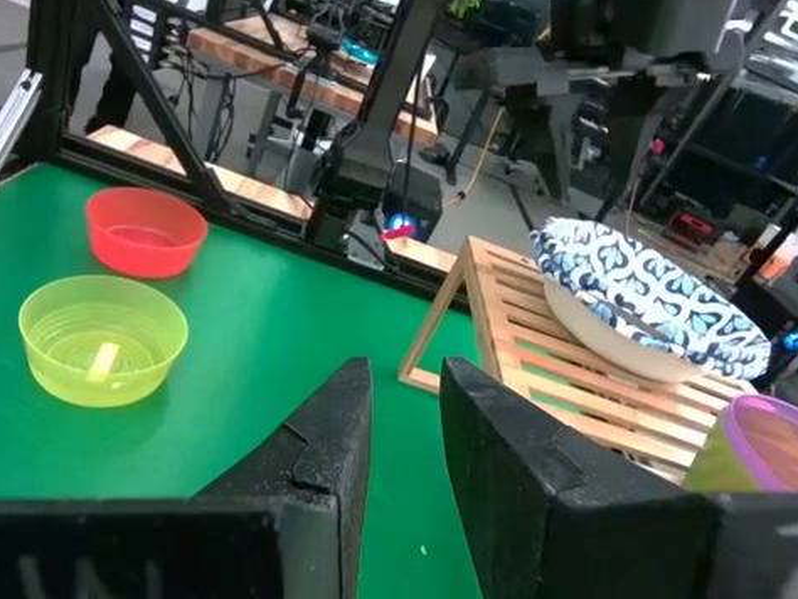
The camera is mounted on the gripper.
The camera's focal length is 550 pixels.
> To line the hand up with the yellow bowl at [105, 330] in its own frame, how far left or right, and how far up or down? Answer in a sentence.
Move the gripper 0.235 m to the left and 0.139 m down.
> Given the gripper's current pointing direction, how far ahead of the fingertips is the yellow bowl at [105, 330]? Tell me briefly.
About 0.341 m along the axis.
